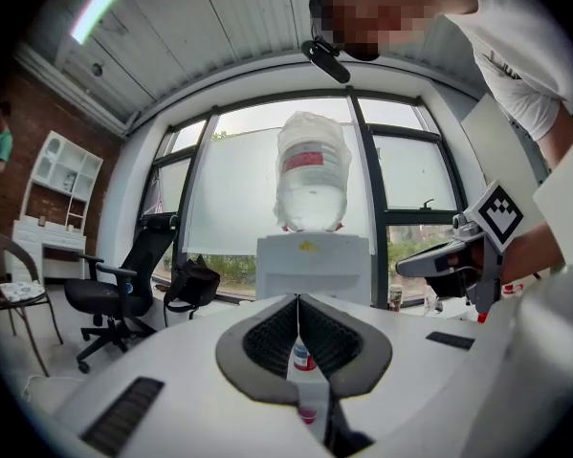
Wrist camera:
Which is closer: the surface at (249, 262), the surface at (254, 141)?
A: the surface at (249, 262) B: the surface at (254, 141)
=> A: the surface at (249, 262)
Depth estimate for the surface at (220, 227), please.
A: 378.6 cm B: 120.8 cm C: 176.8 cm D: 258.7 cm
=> B: 120.8 cm
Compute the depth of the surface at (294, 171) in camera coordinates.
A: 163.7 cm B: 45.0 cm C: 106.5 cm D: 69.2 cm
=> B: 45.0 cm
